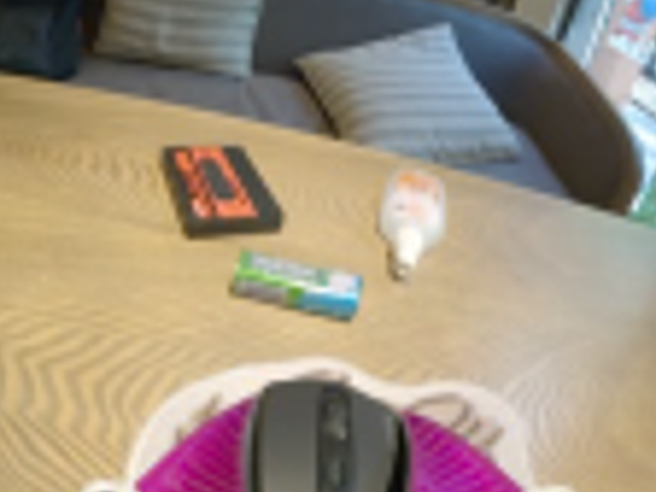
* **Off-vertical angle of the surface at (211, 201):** 89°
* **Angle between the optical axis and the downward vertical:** 55°
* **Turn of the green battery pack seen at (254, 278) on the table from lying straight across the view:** 5°
